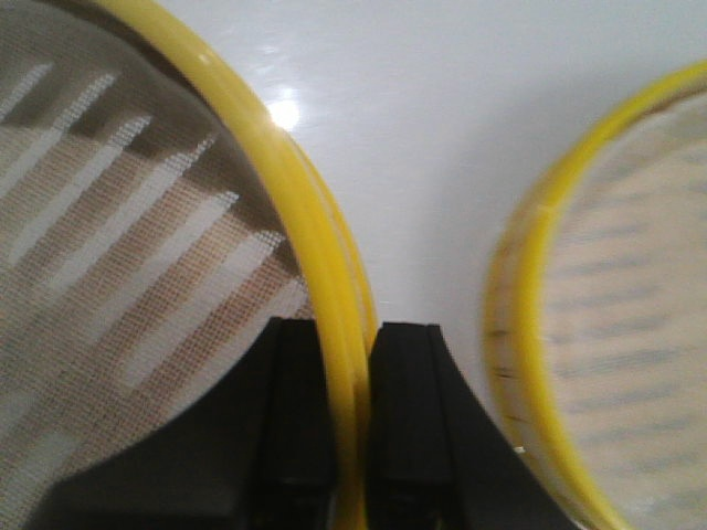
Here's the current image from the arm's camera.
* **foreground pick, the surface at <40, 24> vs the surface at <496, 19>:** the surface at <40, 24>
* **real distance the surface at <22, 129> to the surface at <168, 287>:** 6.7 cm
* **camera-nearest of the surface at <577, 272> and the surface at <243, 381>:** the surface at <243, 381>
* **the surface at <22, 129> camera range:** 16.6 cm
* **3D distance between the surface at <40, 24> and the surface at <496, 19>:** 22.3 cm
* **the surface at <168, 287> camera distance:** 15.9 cm
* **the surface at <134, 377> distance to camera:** 15.7 cm
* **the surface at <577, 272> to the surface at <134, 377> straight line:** 17.6 cm
